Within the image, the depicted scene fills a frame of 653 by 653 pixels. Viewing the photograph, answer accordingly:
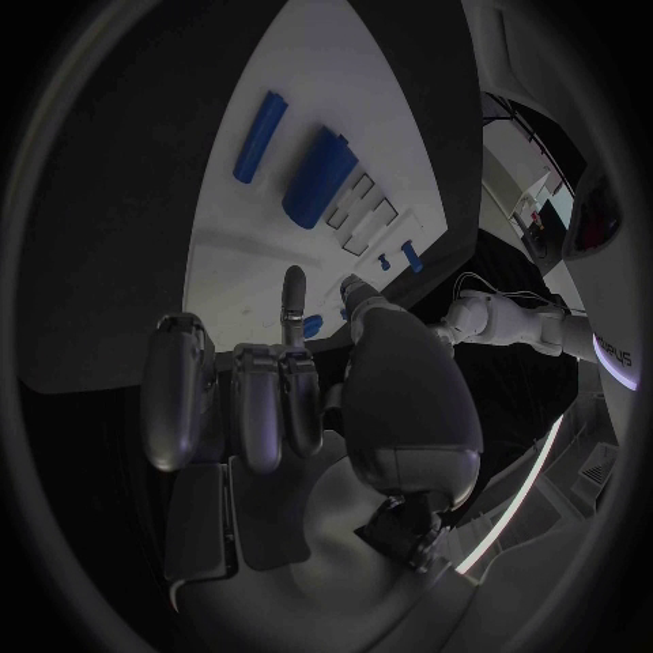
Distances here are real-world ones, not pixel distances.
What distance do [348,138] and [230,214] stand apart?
0.108 meters

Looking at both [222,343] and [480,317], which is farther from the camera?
[480,317]

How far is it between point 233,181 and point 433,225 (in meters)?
0.313

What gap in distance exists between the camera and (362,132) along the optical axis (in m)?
0.116

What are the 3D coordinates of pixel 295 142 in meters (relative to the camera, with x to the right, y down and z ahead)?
(-0.019, -0.106, 0.106)

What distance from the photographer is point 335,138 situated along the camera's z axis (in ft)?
0.310

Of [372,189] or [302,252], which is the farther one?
[302,252]

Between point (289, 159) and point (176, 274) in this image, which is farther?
point (176, 274)

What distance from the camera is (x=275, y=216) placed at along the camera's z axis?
151 mm

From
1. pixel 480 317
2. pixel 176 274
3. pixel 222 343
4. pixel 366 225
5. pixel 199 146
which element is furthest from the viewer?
pixel 480 317

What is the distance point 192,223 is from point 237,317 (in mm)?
122

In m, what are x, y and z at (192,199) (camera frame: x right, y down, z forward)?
(-0.095, -0.075, 0.102)

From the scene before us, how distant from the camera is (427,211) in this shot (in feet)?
0.766

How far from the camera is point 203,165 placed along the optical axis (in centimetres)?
8.9

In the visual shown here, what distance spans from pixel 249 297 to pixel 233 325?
2.80 inches

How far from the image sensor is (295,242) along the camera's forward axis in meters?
0.188

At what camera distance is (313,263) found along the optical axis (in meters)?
0.220

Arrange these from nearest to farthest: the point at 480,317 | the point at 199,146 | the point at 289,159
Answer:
the point at 199,146 < the point at 289,159 < the point at 480,317

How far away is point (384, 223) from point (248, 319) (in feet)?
0.658

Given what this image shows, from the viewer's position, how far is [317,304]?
321mm

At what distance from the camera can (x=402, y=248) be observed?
0.903 feet

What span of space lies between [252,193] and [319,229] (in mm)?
82

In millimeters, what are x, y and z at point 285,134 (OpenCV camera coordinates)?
(-25, -106, 98)
